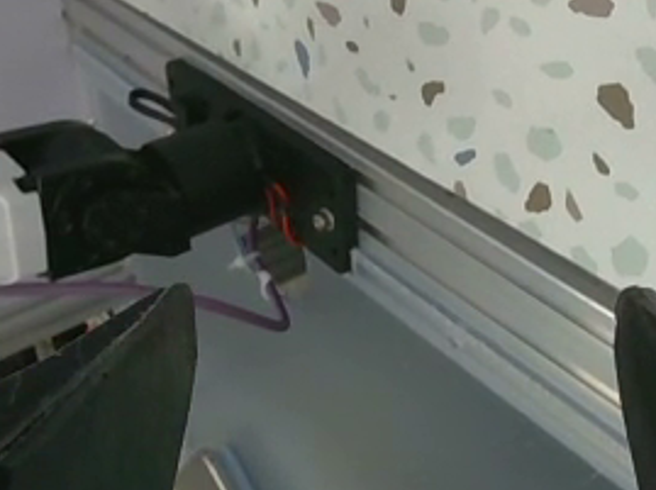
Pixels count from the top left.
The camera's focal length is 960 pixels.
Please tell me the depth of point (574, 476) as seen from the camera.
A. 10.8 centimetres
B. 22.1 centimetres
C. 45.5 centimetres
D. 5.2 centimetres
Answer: C
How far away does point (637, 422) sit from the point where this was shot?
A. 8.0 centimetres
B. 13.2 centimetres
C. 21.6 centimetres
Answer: B
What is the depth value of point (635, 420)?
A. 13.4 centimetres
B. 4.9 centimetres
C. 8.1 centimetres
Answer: A
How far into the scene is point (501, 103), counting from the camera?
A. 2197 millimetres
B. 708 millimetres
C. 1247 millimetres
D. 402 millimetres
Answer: D
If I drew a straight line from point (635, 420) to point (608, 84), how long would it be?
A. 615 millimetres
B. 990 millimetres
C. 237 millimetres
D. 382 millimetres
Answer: C
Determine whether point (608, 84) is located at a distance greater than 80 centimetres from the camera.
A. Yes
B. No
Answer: B
